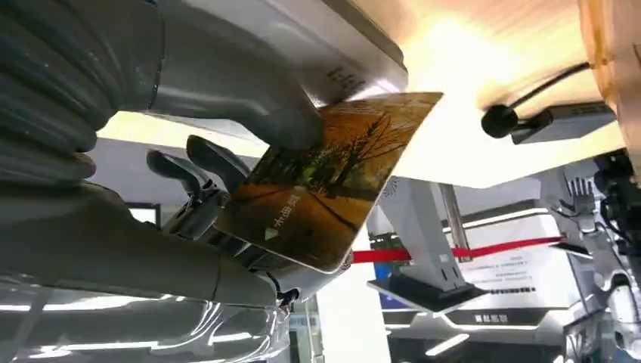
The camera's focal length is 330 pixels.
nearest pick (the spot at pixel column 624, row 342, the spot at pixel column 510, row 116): The spot at pixel column 510, row 116
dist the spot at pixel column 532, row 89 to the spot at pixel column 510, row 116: 22 mm
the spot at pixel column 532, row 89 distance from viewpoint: 225 mm
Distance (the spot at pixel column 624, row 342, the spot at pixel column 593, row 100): 1820 mm
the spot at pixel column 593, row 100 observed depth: 259 mm
